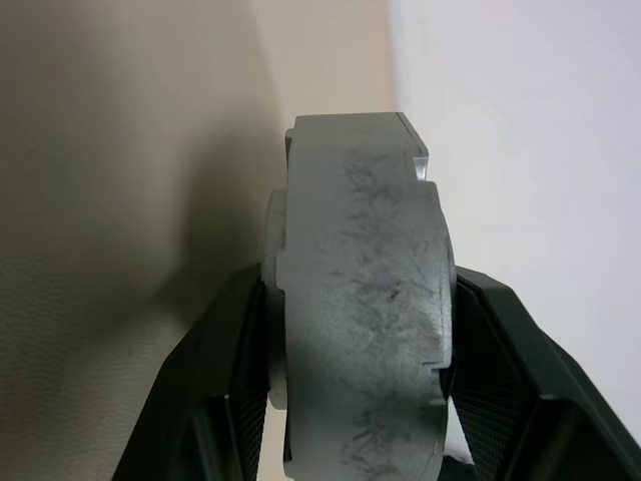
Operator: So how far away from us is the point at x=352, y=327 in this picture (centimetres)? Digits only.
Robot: 6.9
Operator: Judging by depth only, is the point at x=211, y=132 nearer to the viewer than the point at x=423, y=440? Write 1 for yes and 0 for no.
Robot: 0
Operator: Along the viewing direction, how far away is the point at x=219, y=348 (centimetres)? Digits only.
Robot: 6.5
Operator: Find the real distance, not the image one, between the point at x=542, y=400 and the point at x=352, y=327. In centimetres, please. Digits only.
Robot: 3.1
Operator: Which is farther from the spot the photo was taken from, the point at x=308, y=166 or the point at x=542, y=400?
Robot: point at x=308, y=166
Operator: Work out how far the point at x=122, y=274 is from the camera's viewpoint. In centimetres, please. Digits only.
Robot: 8.5
